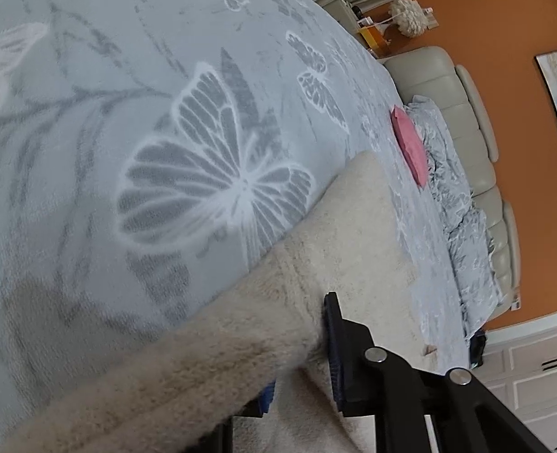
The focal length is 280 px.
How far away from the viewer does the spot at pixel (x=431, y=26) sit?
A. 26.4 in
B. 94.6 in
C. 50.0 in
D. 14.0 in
C
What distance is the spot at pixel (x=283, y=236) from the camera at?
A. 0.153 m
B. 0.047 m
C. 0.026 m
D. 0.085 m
A
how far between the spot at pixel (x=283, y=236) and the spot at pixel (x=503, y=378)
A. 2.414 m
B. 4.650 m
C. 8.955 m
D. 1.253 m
A
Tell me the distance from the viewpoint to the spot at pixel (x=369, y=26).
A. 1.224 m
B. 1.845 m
A
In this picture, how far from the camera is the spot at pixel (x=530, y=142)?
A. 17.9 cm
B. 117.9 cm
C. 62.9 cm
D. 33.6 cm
B
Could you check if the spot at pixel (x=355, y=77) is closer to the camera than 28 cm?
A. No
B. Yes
A
